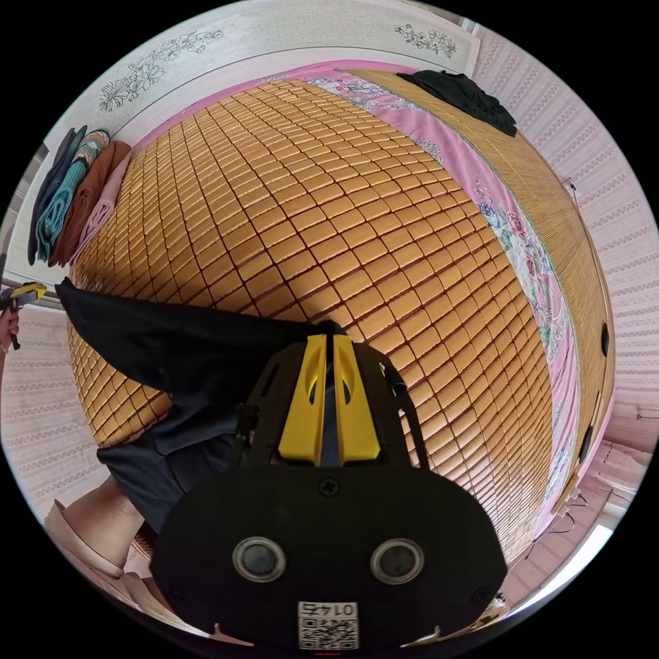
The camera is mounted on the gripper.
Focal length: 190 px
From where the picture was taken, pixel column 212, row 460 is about 15.3 cm away.
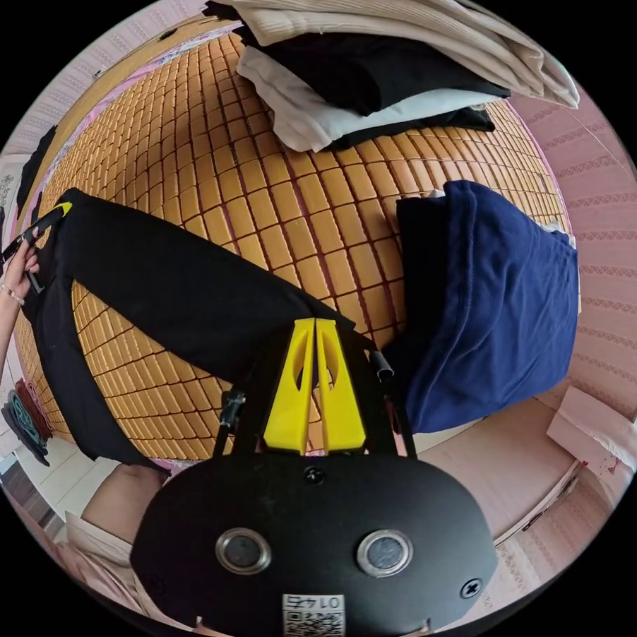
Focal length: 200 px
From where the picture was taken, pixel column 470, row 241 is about 10.3 cm away.
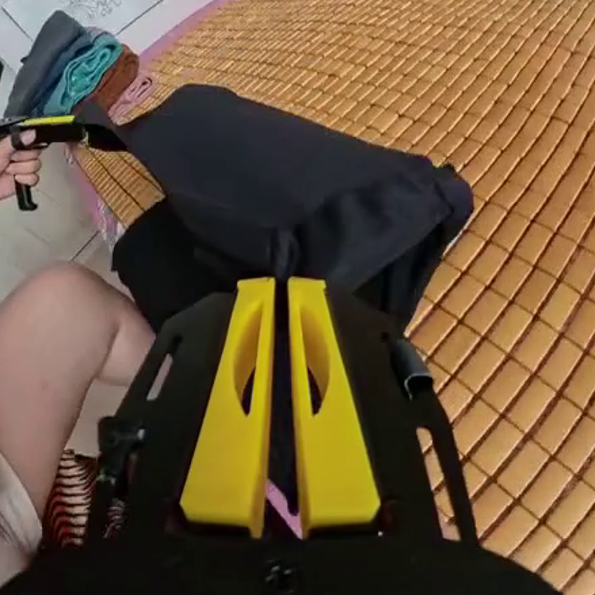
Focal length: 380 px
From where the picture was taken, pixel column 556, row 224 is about 24.9 cm away.
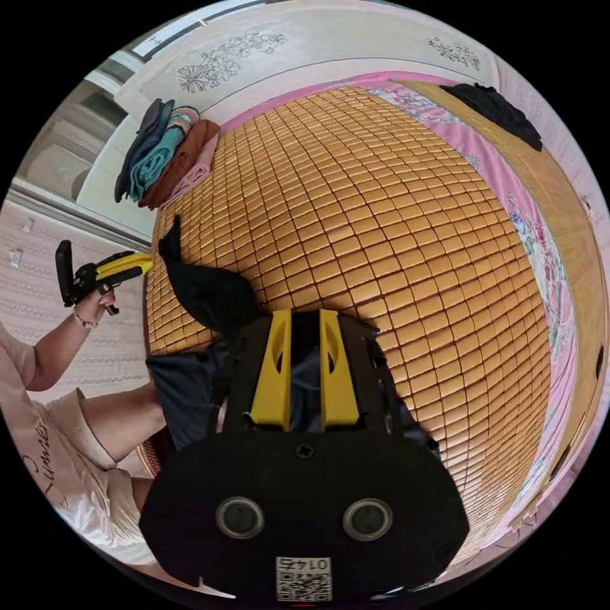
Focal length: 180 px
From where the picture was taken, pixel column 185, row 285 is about 28.3 cm away.
